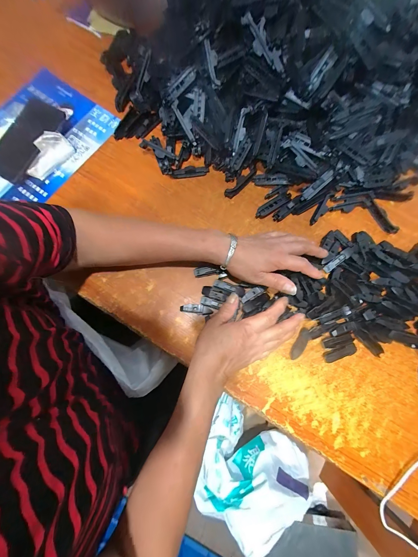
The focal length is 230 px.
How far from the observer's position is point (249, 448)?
0.70 metres

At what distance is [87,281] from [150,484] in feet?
0.96

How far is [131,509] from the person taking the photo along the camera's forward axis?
250 mm

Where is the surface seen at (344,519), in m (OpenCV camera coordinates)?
(0.455, 0.811, 0.777)

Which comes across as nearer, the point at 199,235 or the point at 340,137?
the point at 199,235

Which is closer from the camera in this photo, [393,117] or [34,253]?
[34,253]

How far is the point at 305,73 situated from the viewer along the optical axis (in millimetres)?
353

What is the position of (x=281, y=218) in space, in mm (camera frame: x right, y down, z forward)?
(131, -108, 417)

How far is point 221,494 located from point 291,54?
973mm

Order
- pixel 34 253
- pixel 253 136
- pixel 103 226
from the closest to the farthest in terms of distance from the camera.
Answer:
pixel 34 253 → pixel 103 226 → pixel 253 136

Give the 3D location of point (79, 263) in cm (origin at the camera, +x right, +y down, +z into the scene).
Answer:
(-18.8, -2.1, 33.6)

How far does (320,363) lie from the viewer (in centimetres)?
36.5

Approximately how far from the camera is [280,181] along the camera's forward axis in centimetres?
41.6

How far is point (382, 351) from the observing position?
0.37m

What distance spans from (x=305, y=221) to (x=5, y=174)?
0.55 m

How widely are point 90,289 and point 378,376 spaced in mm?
480

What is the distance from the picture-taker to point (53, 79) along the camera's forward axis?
0.49 metres

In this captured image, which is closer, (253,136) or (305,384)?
(305,384)

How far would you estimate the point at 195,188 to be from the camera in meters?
0.43

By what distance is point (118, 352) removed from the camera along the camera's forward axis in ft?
1.36

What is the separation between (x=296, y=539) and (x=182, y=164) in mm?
1110

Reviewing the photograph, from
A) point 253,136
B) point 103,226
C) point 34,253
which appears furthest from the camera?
point 253,136

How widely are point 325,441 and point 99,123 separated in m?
0.68
